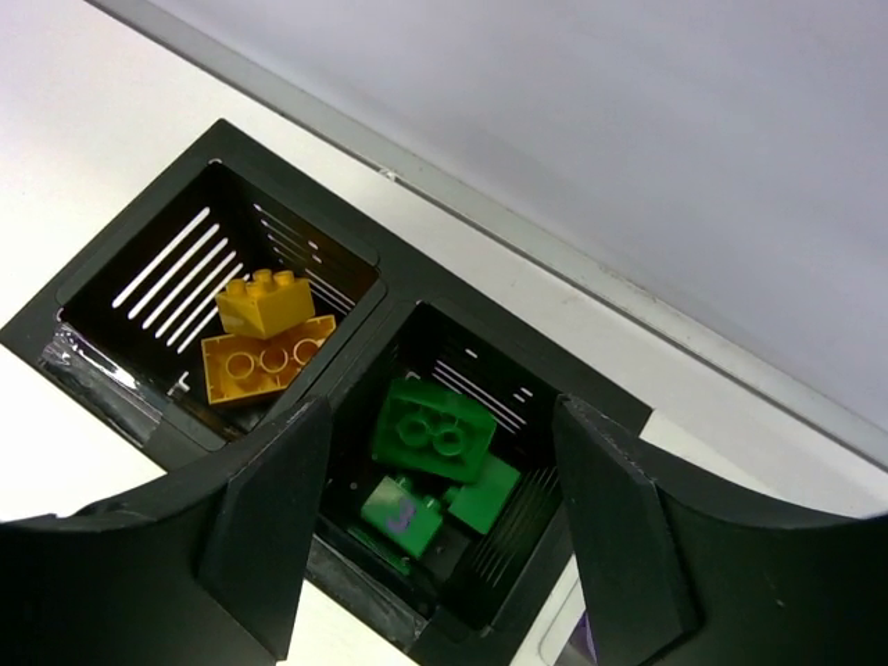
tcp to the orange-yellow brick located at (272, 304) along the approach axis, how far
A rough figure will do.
3 inches.

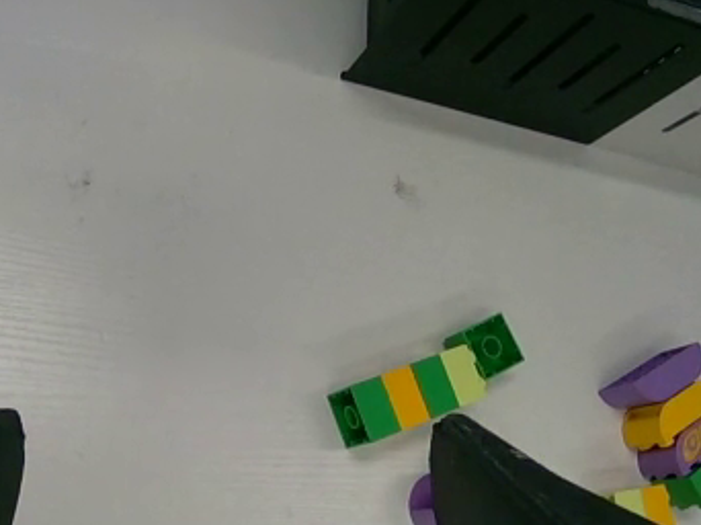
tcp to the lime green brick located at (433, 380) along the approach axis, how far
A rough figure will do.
7 inches.

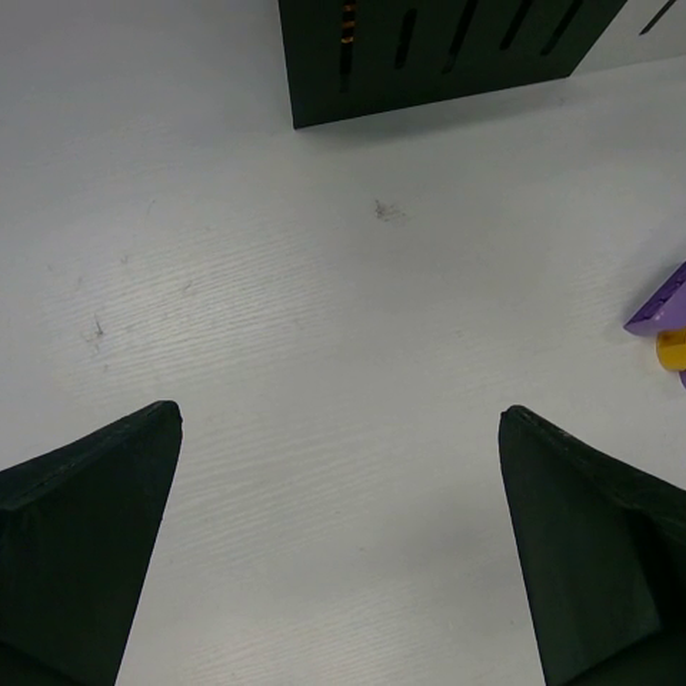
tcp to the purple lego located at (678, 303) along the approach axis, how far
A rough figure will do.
6 inches.

